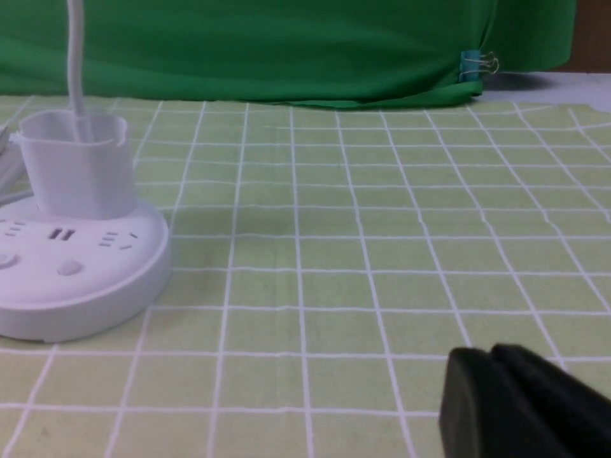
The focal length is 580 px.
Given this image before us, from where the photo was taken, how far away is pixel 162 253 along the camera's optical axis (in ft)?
1.211

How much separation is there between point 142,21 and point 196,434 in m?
0.486

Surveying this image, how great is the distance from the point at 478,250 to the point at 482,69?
0.304 meters

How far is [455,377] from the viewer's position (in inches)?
4.06

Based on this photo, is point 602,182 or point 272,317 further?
point 602,182

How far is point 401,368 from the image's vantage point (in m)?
0.329

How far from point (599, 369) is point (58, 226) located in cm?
34.2

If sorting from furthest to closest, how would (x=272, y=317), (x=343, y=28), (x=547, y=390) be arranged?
(x=343, y=28) → (x=272, y=317) → (x=547, y=390)

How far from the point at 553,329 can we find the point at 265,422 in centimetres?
18.8

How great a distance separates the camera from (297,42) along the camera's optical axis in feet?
2.080

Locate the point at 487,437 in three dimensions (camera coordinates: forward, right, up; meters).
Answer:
(0.086, 0.027, -0.031)

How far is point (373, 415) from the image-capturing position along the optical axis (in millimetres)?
301

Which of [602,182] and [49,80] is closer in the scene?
[602,182]

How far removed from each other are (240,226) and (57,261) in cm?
14.3

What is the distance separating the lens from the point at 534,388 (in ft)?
0.314

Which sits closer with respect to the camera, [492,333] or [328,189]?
[492,333]

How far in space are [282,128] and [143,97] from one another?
17.7 cm

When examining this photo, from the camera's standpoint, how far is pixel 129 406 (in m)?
0.298

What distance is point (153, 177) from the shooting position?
50.6cm

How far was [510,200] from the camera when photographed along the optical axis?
49.2 cm

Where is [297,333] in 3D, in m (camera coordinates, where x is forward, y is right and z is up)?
(0.348, -0.005, -0.063)

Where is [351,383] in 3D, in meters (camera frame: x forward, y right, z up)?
(0.318, 0.025, -0.085)

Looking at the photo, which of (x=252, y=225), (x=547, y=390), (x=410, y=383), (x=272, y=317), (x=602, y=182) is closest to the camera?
(x=547, y=390)
